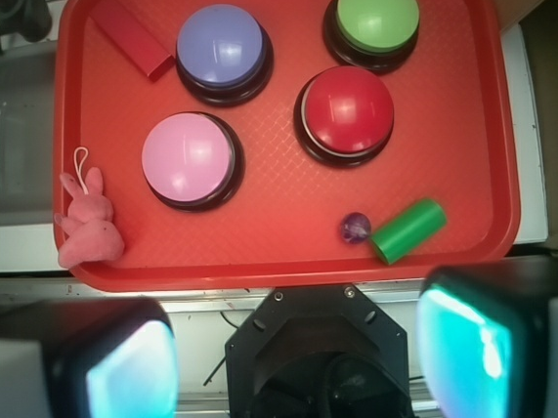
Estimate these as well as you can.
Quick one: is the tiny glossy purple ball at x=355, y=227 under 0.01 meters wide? No
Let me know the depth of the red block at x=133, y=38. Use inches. 11.1 inches
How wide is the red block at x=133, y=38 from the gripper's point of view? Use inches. 1.2 inches
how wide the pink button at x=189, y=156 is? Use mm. 70 millimeters
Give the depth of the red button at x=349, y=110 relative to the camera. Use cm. 25.2 centimeters
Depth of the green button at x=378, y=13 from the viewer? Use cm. 25.9 centimeters
